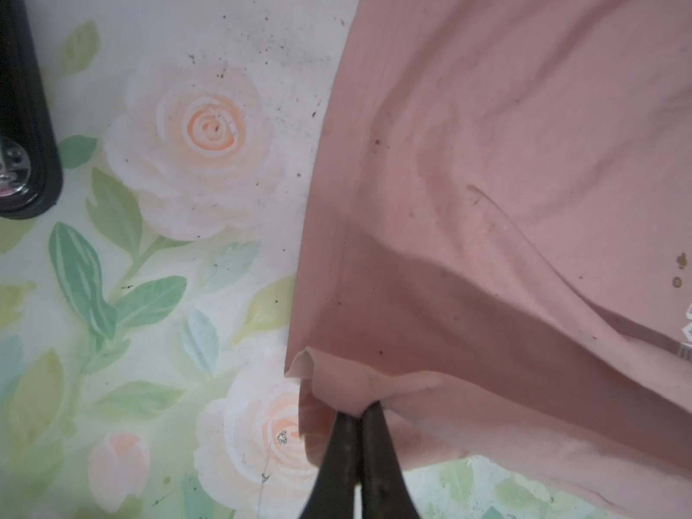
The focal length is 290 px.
How far from the camera would you say the surface at (285, 87) is? Use inches. Format: JSON
Answer: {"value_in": 6.8}
please estimate depth for the surface at (145, 354)
Use inches. Format: JSON
Answer: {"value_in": 6.9}
The surface at (310, 479) is how far from the camera? Use inches. Format: JSON
Answer: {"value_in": 7.3}
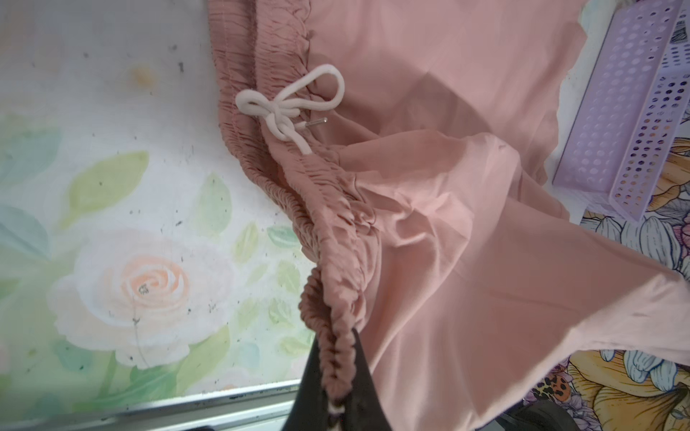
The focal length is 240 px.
How far from the camera would you say the surface at (611, 401) is? Use inches. Format: JSON
Answer: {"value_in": 21.9}
please estimate depth for the surface at (189, 353)
Use inches. Format: JSON
Answer: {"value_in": 8.3}
The surface at (239, 64) is how far from the camera? Use inches. Format: JSON
Answer: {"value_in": 6.5}
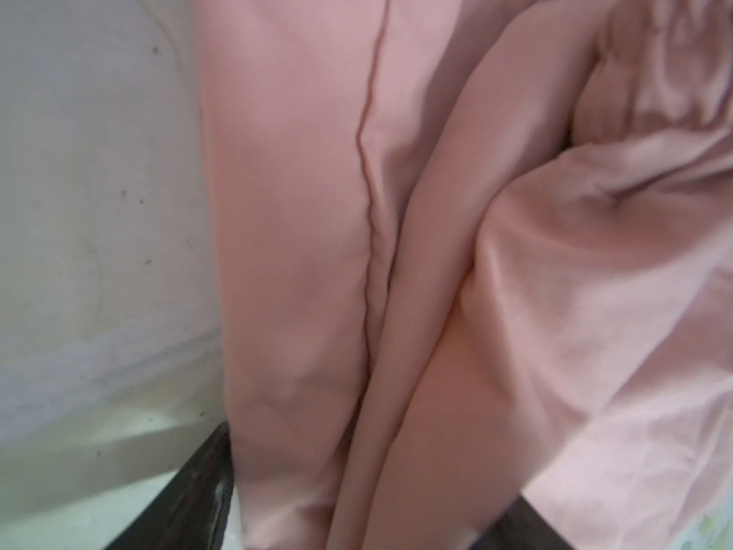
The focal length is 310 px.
How far from the camera would you say the surface at (685, 82) is? Use inches. Format: JSON
Answer: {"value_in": 2.6}
please estimate depth for the surface at (153, 378)
Use inches. Format: JSON
Answer: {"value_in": 3.2}
The surface at (28, 514) is how far from the camera? Use inches. Format: JSON
Answer: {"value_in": 2.9}
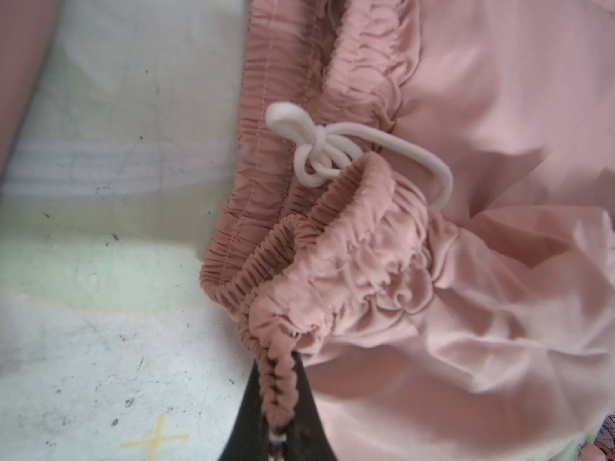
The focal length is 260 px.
How far from the camera would you say the surface at (315, 422) is? Use inches. Format: JSON
Answer: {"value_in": 2.6}
please estimate depth for the surface at (109, 425)
Use inches. Format: JSON
Answer: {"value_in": 4.7}
The surface at (459, 106) is how far from the camera? Use inches. Format: JSON
Answer: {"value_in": 4.8}
